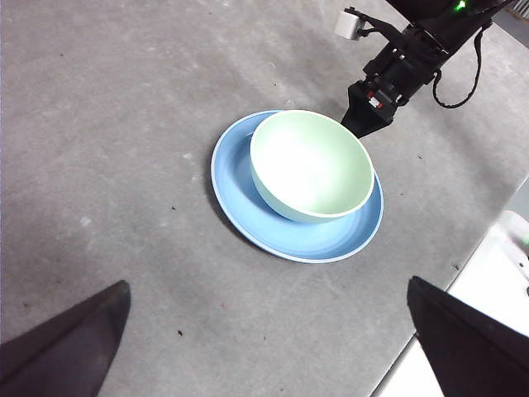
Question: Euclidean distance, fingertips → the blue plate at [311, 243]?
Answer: Roughly 27.9 cm

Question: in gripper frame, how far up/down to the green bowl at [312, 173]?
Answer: Down: 6.0 cm

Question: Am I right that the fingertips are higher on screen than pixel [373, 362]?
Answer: Yes

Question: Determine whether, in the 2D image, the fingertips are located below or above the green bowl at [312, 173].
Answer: Below

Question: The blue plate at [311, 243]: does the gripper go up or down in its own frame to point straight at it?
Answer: Down

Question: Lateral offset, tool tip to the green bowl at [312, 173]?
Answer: Right: 5.0 cm

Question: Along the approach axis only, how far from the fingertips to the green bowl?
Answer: Roughly 33.5 cm

